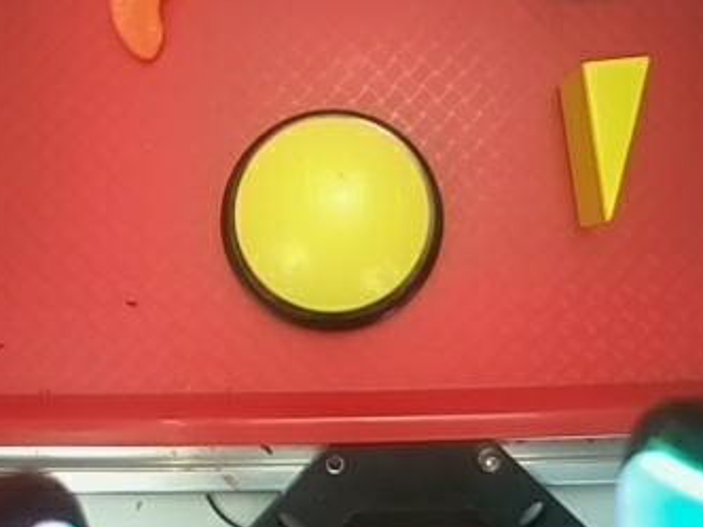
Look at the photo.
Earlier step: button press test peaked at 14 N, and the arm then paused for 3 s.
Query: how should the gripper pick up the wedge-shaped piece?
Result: Close the fingers on its two long sides, away from the narrow tip, so it doesn't slip out.
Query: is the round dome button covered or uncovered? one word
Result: Uncovered
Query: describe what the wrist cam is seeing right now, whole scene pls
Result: A red textured tray or mat holds a round yellow dome button with a black rim, with a yellow wedge-shaped block to its right. Part of an orange curved item shows near the top left. Below the red surface's edge there's a metal rail, a black bracket with screws, and dark blurry parts in the bottom corners.
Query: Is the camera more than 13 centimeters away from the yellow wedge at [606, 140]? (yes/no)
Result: Yes.
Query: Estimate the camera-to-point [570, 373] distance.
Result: 28.6 centimeters.
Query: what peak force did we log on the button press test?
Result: 14 N
